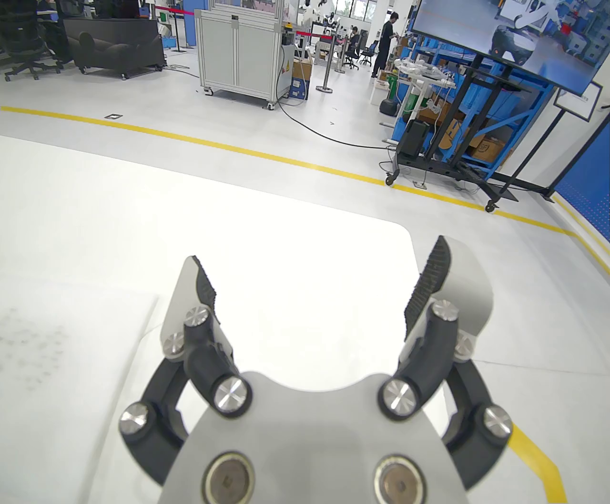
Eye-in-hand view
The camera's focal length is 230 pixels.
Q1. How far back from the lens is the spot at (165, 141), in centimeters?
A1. About 188.5 centimeters

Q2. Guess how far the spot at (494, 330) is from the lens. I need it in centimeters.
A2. About 112.0 centimeters

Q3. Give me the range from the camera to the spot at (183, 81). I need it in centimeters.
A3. About 310.1 centimeters

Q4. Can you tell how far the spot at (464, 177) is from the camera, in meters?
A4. About 2.105 meters

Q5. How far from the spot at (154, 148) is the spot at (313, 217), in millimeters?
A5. About 1987 millimeters

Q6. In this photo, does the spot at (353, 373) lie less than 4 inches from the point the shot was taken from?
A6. No

